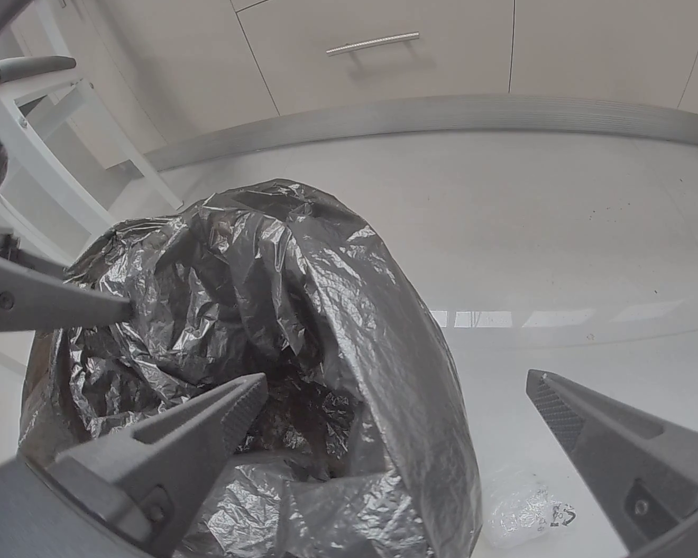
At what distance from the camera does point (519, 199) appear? approximately 38 cm
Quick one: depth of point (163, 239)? approximately 14 cm
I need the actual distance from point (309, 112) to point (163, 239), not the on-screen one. approximately 53 cm
